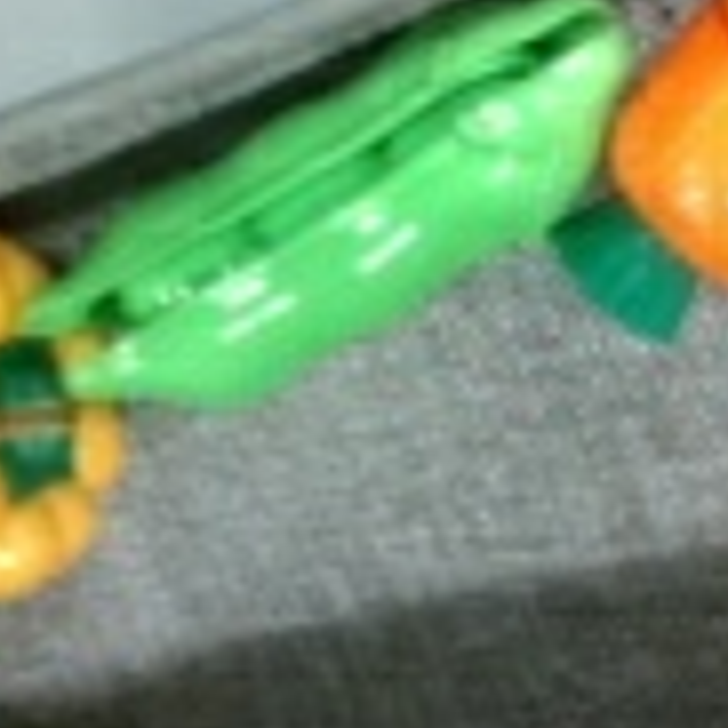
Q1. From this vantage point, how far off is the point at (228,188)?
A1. 17 centimeters

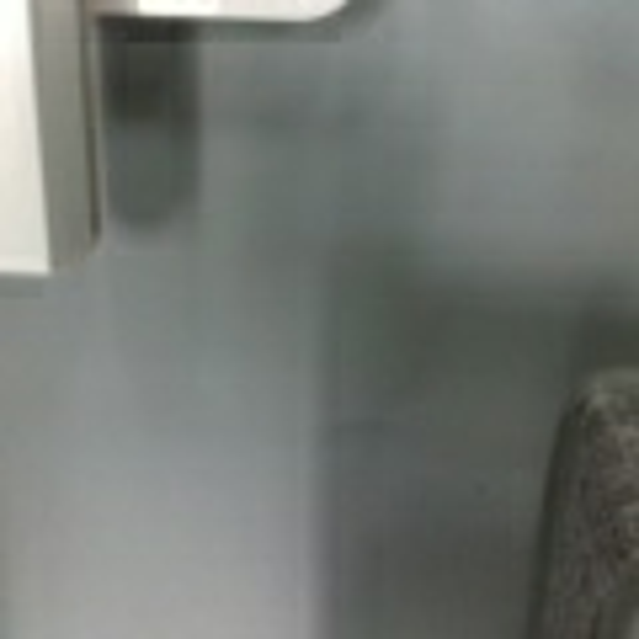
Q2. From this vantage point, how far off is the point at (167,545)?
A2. 30 centimeters

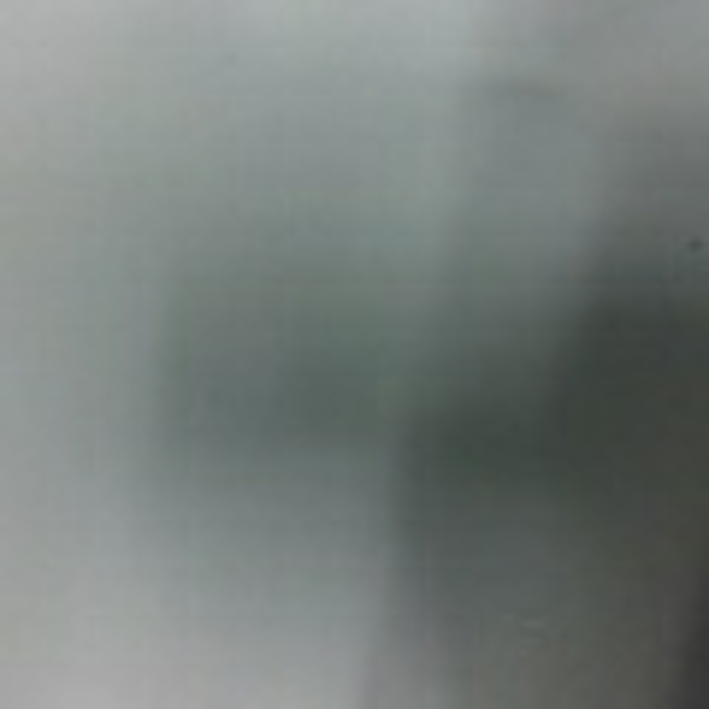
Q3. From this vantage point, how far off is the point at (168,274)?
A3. 19 centimeters

